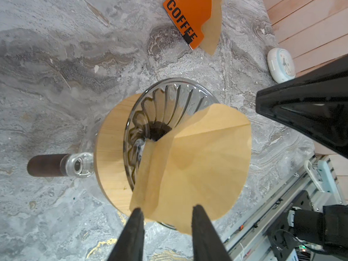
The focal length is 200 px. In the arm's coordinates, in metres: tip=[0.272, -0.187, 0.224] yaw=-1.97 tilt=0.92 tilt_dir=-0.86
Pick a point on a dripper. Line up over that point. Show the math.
Dripper: pixel (159, 108)
Going straight down, the gripper lands at: (158, 216)
Gap right in the image: about 0.027 m
Gap up in the image: about 0.071 m
Image right, in the arm's axes = (cos(yaw), sin(yaw)) = (cos(-1.97), sin(-1.97)) = (-0.389, -0.921)
Image up, in the arm's axes = (-sin(yaw), cos(yaw)) = (0.921, -0.389)
Move = gap right * image right + gap up * image up = 0.027 * (-0.389, -0.921) + 0.071 * (0.921, -0.389) = (0.055, -0.052) m
Goal = tip + move = (0.272, -0.187) + (0.055, -0.052) = (0.327, -0.239) m
Distance to move = sqrt(0.055^2 + (-0.052)^2) = 0.076 m
Lined up already (within 0.02 m)? 0.076 >= 0.02, so no
